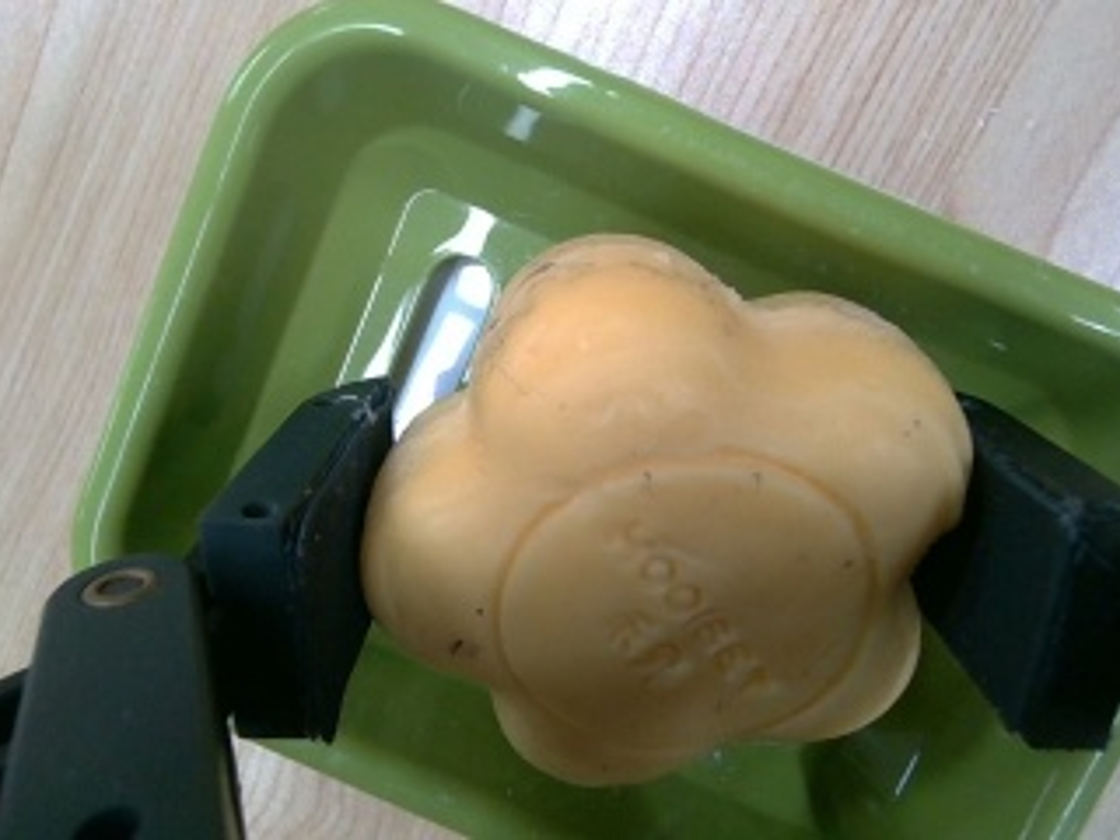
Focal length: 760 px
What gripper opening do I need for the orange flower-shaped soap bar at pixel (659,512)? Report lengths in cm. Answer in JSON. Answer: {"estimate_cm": 5.0}
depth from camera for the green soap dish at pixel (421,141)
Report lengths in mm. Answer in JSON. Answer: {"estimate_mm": 103}
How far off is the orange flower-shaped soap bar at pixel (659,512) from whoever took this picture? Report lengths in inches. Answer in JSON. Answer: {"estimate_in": 2.3}
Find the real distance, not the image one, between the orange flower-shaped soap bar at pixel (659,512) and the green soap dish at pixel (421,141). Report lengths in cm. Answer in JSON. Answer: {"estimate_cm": 6.8}
